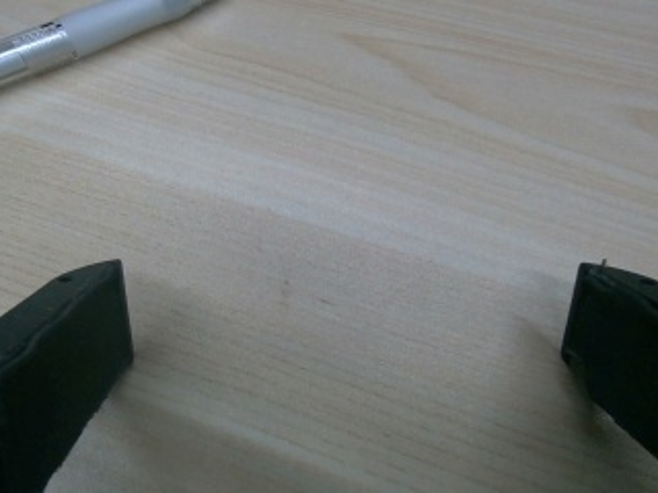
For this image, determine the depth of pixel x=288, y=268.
about 106 mm
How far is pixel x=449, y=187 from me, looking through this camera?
about 119 mm
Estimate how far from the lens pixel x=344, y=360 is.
about 97 mm
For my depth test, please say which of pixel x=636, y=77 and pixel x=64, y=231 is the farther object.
pixel x=636, y=77
